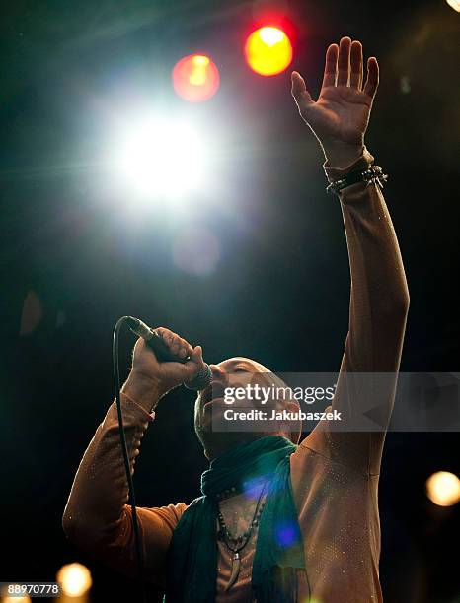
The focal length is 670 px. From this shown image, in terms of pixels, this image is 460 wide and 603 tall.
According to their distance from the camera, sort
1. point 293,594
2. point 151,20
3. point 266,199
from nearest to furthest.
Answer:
1. point 293,594
2. point 151,20
3. point 266,199

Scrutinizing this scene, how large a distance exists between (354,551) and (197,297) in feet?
7.26

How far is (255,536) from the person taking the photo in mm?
1641

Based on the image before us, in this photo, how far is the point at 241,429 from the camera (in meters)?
1.90

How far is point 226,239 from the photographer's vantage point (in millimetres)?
3527

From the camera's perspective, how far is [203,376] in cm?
185

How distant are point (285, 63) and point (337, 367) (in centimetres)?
160

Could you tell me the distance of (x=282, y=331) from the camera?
145 inches

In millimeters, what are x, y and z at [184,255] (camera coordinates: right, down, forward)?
(-244, -244, 3541)

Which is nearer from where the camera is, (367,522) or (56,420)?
(367,522)

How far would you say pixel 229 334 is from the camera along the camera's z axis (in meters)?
3.68

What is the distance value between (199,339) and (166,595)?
2.06 m

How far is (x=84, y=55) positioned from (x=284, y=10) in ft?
3.02

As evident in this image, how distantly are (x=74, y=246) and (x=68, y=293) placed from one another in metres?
0.26

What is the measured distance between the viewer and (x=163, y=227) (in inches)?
138

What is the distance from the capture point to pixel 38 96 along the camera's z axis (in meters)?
3.00

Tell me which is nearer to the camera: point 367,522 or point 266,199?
point 367,522

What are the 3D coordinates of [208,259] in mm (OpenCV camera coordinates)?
(-113, -223, 3541)

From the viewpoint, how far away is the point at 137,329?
1.72m

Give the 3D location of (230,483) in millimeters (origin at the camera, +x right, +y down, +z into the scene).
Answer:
(1, 485, 1774)

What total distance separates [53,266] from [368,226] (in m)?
2.17

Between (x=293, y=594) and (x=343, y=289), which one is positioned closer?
(x=293, y=594)

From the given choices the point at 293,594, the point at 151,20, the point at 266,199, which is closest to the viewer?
the point at 293,594
